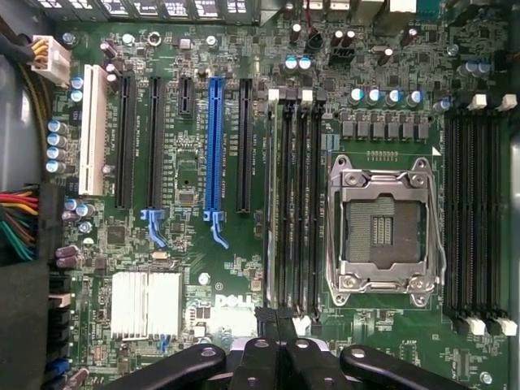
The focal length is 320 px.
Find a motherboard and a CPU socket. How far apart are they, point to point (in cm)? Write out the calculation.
Motherboard: at (293, 162), depth: about 22.3 cm
CPU socket: at (383, 244), depth: about 22.1 cm
Offset in the image plane: about 8.4 cm
Depth offset = 22.3 - 22.1 = 0.2 cm
Total distance = sqrt(offset in the image plane^2 + depth offset^2) = sqrt(8.4^2 + 0.2^2) = 8.4 cm
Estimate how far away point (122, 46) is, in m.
0.227
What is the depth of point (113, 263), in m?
0.221
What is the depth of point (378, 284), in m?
0.218
